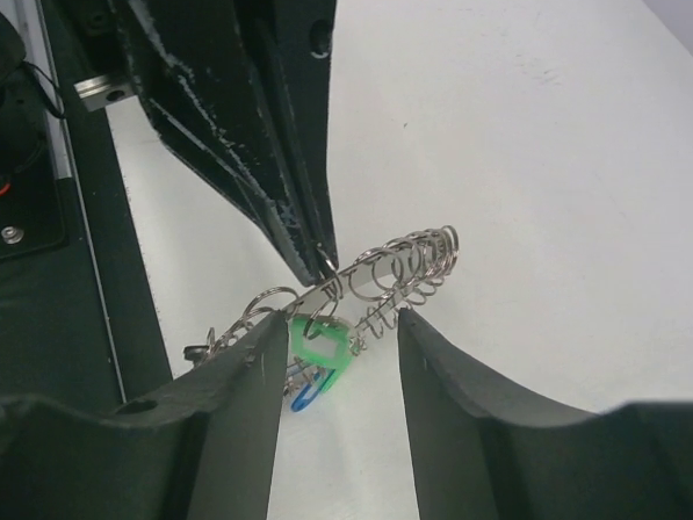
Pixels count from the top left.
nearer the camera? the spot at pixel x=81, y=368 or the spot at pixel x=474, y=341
the spot at pixel x=81, y=368
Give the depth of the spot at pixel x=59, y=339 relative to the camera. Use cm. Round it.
about 32 centimetres
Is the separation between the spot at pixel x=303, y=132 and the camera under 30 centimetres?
yep
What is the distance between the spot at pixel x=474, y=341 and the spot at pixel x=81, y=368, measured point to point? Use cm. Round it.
about 30 centimetres
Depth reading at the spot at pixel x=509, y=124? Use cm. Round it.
about 48 centimetres
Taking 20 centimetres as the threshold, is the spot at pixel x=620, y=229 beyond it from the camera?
yep
